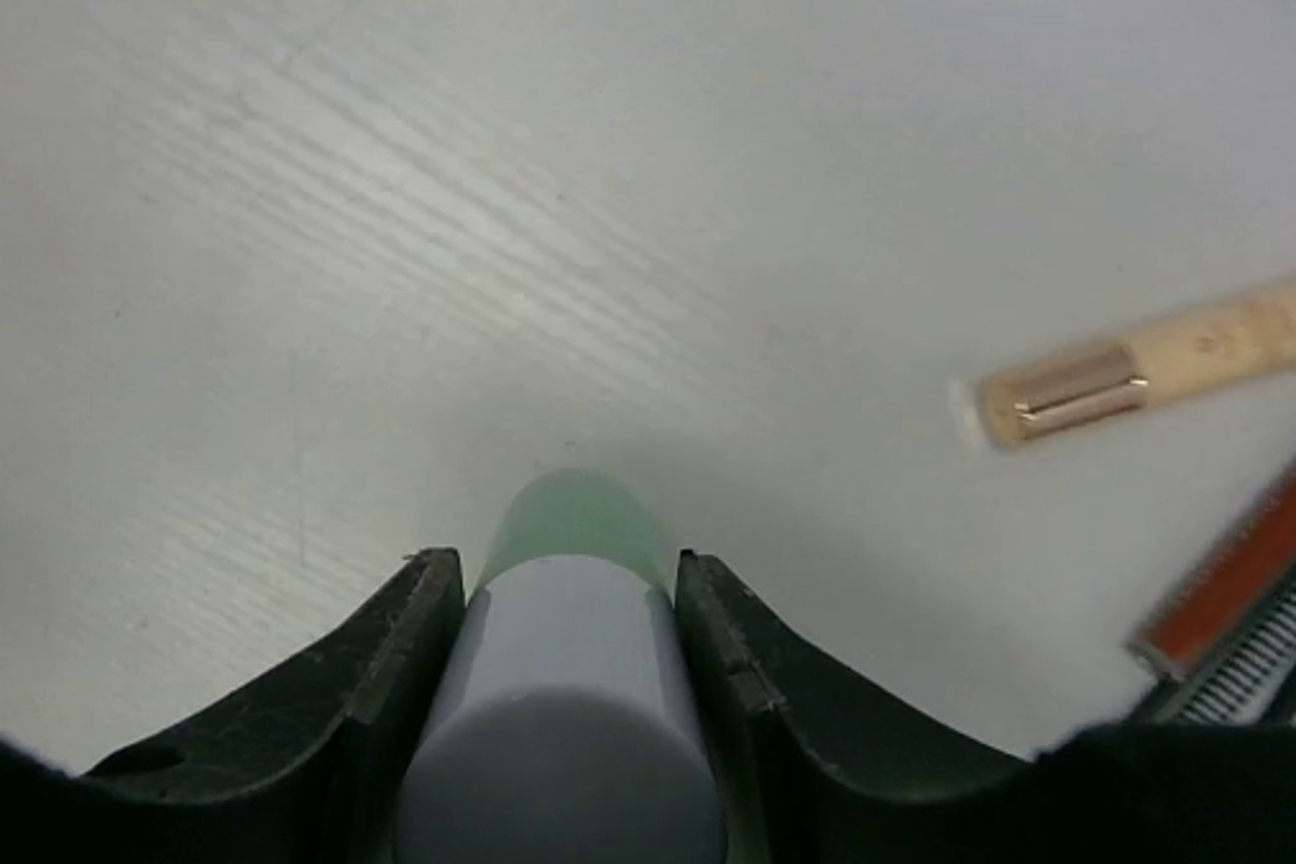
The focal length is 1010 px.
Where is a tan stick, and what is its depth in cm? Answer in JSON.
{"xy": [1212, 351], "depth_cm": 22.0}
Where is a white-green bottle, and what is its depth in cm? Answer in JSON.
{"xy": [573, 770], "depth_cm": 8.4}
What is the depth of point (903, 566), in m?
0.234
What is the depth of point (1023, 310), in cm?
23.2
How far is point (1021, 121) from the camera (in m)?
0.229
